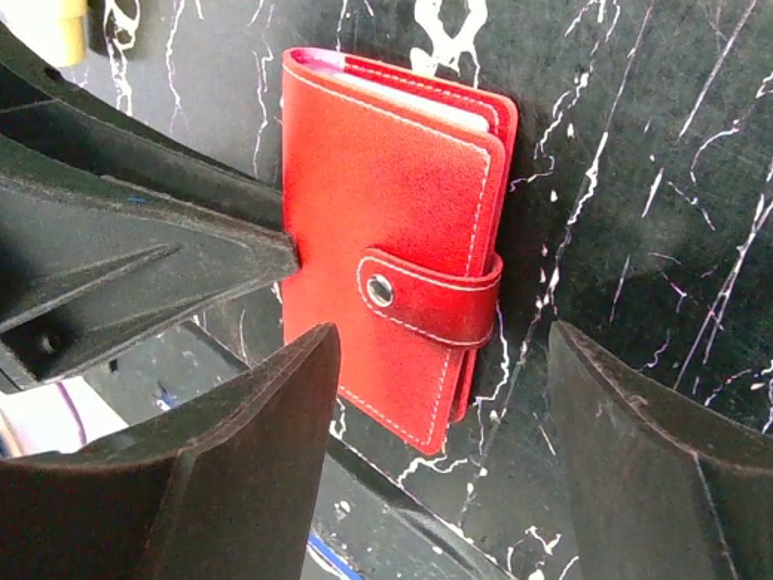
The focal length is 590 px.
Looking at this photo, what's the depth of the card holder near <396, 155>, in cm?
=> 14.6
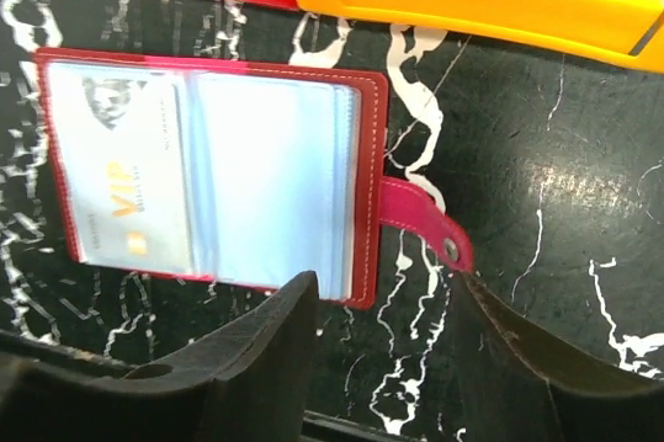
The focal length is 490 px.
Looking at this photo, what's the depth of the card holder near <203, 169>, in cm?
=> 20.6
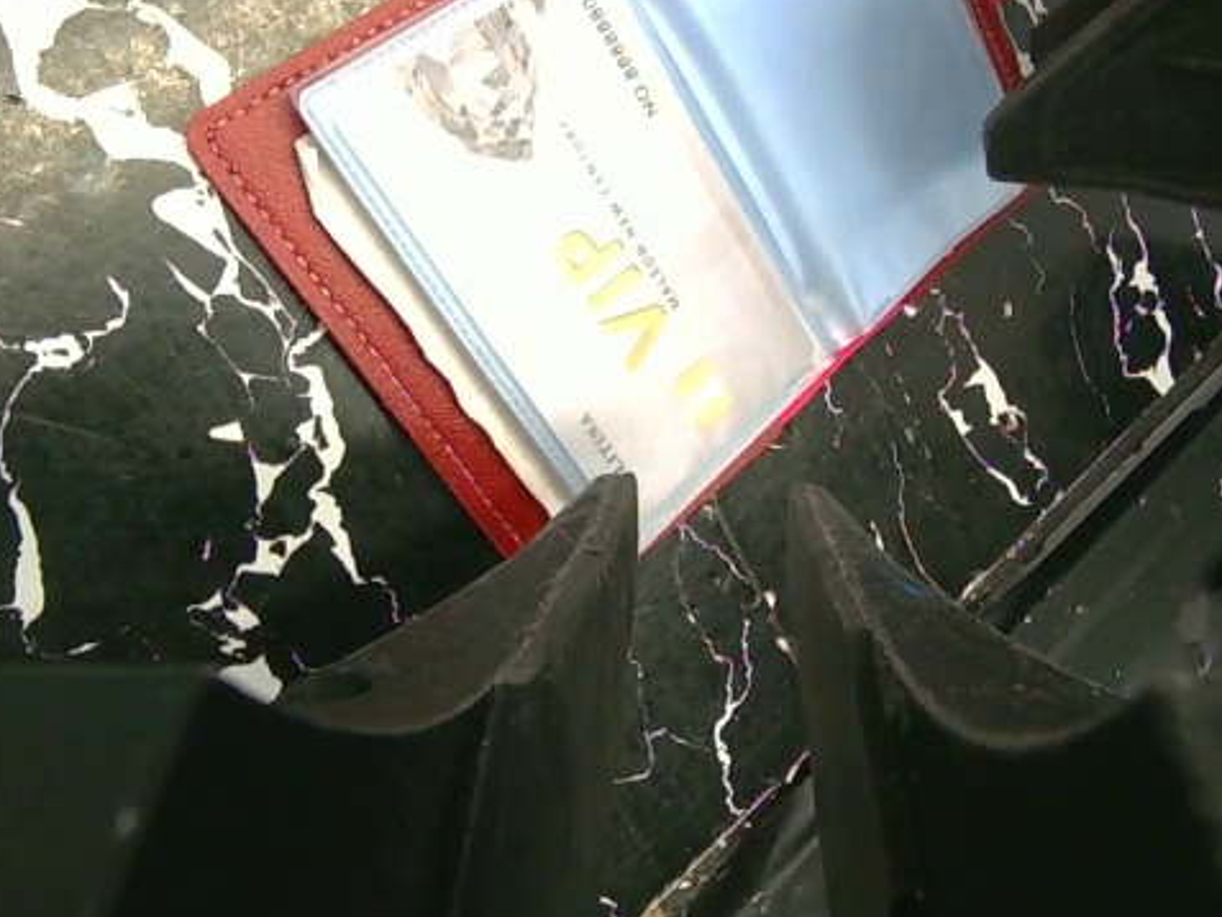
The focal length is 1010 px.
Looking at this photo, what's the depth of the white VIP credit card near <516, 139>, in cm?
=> 16.5
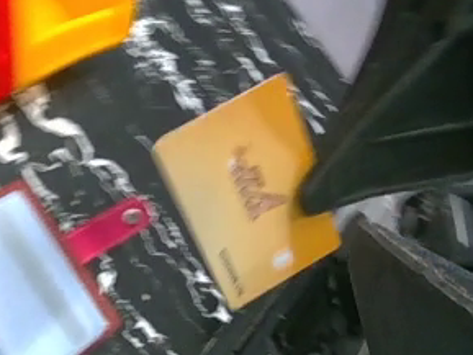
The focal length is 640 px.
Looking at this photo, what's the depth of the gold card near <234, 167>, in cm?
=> 23.5
